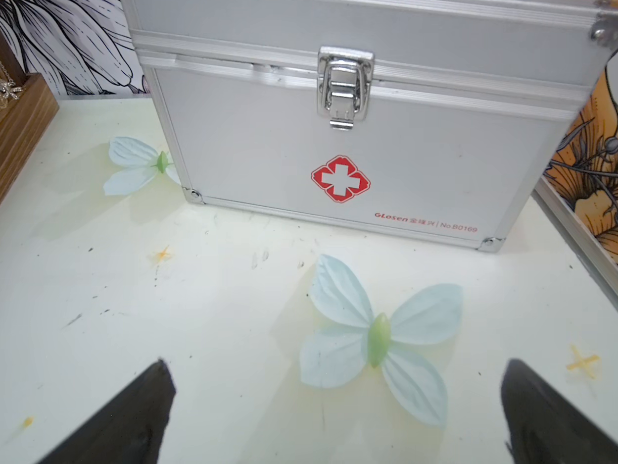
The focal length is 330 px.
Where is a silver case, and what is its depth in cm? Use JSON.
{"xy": [488, 33], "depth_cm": 15.9}
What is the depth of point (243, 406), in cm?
17.9
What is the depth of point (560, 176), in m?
0.38
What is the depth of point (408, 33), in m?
0.17
